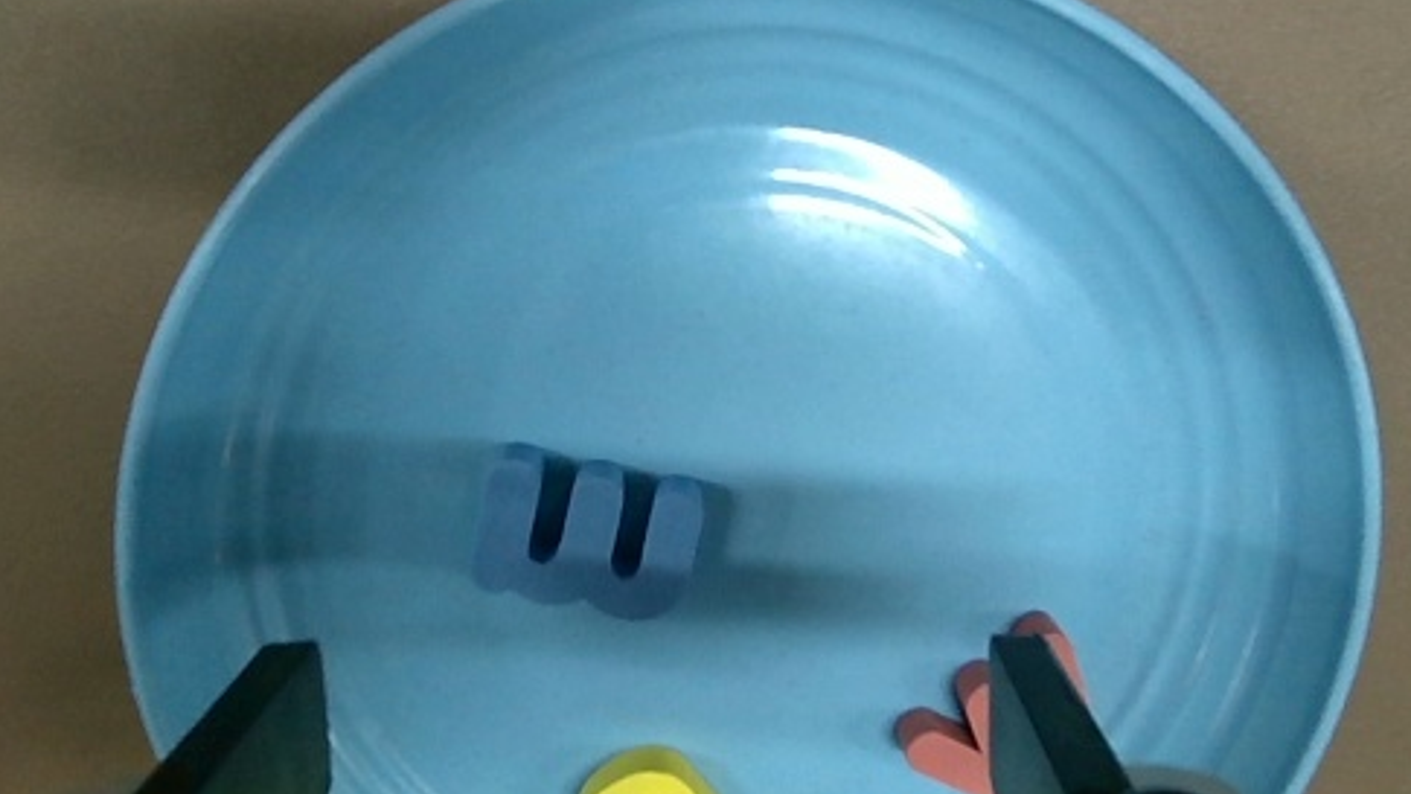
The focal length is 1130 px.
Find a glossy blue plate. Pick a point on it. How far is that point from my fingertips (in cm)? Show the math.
Where the fingertips would meet: pixel (660, 652), depth ≈ 16.4 cm
Glossy blue plate: pixel (833, 225), depth ≈ 19.1 cm
Ahead = object depth − fingertip depth = 19.1 − 16.4 = 2.7 cm
Right of the fingertips ≈ 2.8 cm
Down from the fingertips ≈ -6.3 cm
Straight-line distance = √(ahead² + right² + down²) = √(2.7² + 2.8² + (-6.3)²) = 7.4 cm
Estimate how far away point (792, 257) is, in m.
0.19
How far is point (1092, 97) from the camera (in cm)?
17.7
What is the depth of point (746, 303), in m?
0.19
